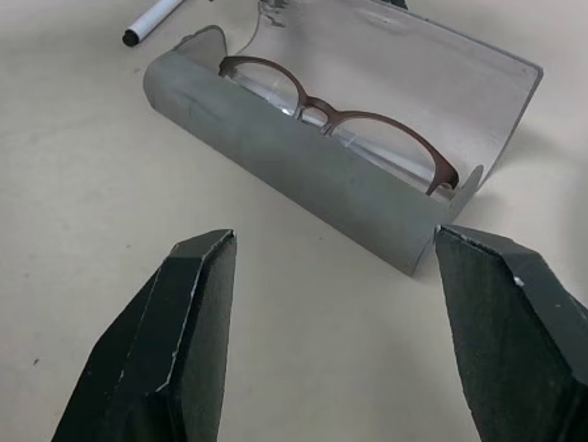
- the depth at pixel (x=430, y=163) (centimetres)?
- 23.0 centimetres
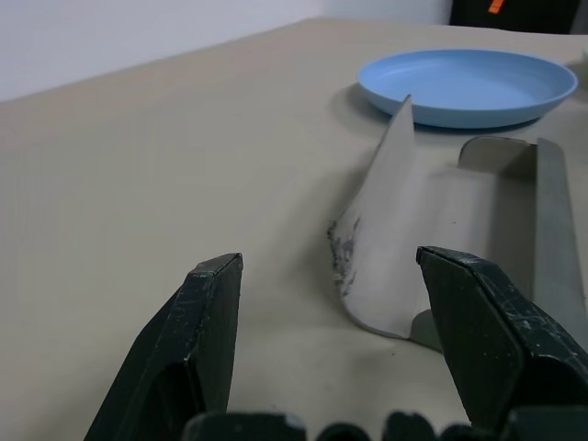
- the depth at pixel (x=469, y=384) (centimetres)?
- 7.7 centimetres
